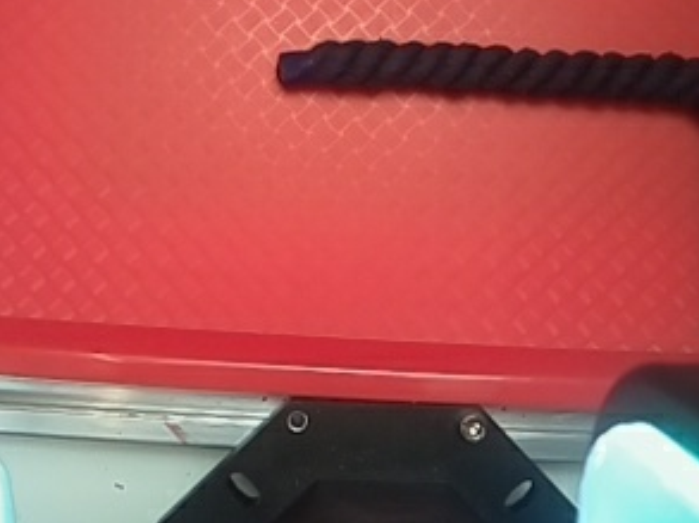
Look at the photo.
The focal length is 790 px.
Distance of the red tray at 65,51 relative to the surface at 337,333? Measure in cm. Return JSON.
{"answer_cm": 14.4}
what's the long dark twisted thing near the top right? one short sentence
It's a piece of thick dark rope.
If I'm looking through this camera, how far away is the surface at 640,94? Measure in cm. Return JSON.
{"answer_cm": 28.6}
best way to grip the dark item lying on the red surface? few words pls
Pinch across its narrow width
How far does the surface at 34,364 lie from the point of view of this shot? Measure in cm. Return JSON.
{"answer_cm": 27.1}
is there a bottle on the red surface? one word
No
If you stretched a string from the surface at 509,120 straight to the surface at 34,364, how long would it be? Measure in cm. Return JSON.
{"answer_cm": 19.1}
